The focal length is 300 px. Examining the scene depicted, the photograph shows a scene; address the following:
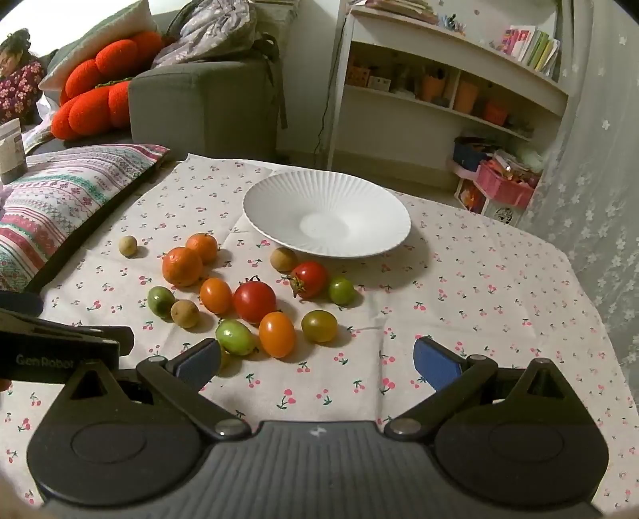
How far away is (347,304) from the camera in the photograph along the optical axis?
30.0 centimetres

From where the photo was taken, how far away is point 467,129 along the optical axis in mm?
1238

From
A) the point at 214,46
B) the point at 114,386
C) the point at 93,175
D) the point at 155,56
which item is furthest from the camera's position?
the point at 155,56

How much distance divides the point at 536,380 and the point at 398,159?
4.888ft

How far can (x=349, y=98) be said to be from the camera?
47.06 inches

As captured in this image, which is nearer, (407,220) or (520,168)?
(407,220)

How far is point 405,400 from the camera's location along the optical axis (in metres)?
0.225

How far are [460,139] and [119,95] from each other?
1.415 m

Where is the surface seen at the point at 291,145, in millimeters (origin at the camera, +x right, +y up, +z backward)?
(-123, 591, -1308)

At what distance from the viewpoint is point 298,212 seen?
0.401 metres

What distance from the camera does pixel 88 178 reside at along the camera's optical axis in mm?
339

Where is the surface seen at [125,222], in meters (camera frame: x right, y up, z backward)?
(-0.281, 0.071, -0.364)

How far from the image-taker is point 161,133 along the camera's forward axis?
49.2cm

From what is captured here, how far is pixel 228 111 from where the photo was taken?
57.0 cm

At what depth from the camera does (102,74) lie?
1.616 ft

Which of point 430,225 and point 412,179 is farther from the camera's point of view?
point 412,179

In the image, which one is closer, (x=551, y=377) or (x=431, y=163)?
(x=551, y=377)

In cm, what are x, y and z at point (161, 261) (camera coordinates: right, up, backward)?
(-18.3, 1.2, -31.6)

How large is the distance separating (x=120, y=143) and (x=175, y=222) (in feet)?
0.936

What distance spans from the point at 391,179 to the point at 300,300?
128.6cm

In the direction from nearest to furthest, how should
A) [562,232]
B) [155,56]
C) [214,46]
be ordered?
[214,46], [155,56], [562,232]

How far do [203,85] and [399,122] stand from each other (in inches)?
42.58

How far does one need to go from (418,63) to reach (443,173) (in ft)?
1.955
